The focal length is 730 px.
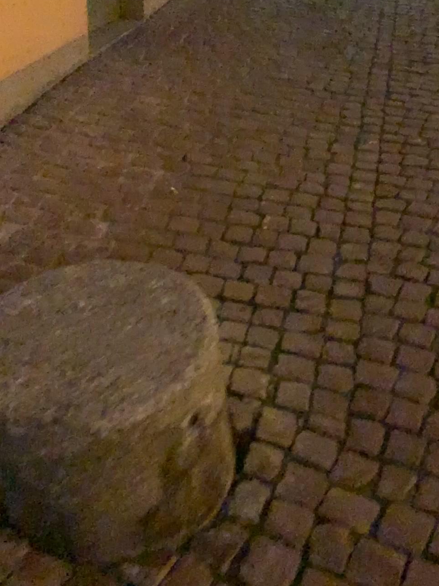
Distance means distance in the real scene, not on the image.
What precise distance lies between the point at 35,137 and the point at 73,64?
896mm

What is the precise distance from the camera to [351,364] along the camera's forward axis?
1924 mm

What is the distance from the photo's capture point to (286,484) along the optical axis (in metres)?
1.58

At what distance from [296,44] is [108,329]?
3639 mm

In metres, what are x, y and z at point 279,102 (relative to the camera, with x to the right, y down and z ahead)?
(0.30, -0.93, 3.58)

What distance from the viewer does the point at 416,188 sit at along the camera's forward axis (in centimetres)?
284

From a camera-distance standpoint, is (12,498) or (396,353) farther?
(396,353)

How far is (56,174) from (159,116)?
736mm

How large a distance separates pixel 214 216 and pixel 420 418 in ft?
3.63

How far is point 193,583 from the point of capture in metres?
1.37

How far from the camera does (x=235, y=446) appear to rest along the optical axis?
163cm

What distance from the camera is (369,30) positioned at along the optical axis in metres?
4.94

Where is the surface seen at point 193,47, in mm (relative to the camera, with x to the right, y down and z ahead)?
(-148, -1431, 4297)

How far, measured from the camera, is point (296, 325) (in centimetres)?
205

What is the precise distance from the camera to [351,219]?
2604mm

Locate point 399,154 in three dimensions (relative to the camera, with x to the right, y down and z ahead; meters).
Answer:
(0.78, -0.60, 3.12)

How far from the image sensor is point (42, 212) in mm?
2478

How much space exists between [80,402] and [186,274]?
1052mm

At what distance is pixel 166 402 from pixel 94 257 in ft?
3.54

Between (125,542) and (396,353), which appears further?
(396,353)
